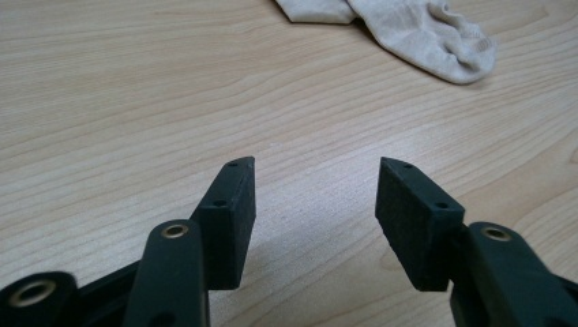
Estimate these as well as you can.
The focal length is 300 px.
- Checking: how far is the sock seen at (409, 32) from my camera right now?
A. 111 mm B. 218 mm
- B.
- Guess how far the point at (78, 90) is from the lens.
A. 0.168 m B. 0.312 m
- A.
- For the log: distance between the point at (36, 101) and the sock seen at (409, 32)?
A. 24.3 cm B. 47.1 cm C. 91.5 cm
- A.
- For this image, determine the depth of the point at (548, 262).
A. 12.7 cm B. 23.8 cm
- A.
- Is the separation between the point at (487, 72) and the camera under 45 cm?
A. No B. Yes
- B.
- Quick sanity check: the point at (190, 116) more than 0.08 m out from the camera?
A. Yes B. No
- A.
